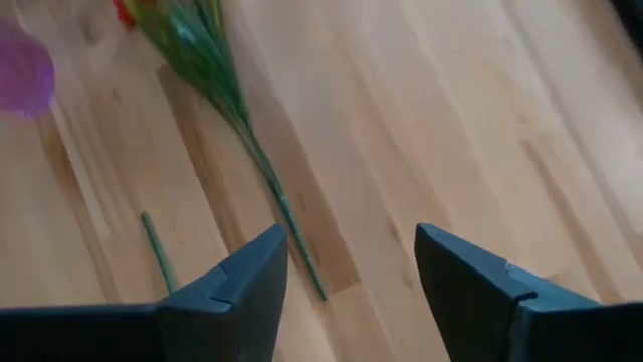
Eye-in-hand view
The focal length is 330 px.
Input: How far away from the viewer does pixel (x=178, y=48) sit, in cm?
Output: Looks like 26.2cm.
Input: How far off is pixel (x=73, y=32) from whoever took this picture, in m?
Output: It's roughly 0.273m from the lens.
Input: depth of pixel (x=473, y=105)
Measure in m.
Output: It's 0.286m away.
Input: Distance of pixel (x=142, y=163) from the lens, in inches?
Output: 10.4in or so.
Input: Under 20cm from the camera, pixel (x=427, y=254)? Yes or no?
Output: yes
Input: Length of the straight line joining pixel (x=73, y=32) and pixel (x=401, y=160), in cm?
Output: Straight line: 29.7cm.
